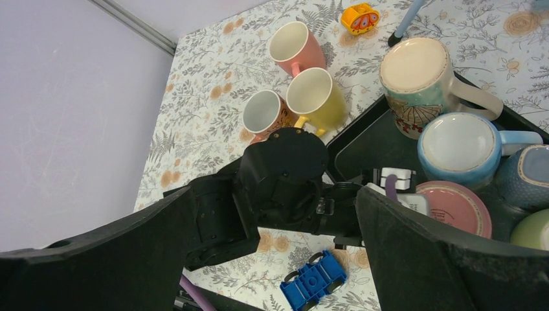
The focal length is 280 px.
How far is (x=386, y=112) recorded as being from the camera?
0.47 meters

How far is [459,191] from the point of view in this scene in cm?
28.8

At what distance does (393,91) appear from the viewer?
1.065ft

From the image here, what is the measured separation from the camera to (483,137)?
0.30 metres

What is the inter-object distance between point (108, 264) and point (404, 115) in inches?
14.60

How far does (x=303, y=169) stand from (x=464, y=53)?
0.37 m

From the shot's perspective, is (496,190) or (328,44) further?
(328,44)

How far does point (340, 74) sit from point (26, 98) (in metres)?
0.71

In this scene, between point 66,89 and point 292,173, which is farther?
point 66,89

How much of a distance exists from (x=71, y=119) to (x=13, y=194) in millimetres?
213

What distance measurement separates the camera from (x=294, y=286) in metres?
0.43

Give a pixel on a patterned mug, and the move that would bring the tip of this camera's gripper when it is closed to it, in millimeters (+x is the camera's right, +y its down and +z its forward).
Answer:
(417, 74), offset (159, -114, 164)

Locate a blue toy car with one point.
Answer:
(313, 282)

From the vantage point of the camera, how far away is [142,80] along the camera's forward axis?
0.88 m

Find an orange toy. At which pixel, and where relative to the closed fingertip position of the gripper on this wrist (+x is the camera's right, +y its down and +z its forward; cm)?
[360,17], offset (14.9, -27.0, 34.5)

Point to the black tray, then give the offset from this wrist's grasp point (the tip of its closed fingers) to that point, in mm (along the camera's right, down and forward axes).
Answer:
[362,146], offset (145, -40, 322)

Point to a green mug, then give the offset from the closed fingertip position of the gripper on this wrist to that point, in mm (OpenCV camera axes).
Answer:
(534, 236), offset (235, 53, 103)

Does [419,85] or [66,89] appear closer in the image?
[419,85]

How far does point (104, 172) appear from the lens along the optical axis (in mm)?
780

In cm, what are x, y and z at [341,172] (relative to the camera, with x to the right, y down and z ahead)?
(11.0, 2.3, 47.9)

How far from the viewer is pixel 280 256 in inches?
19.60

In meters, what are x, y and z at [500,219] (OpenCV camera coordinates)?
(0.278, 0.076, 0.345)
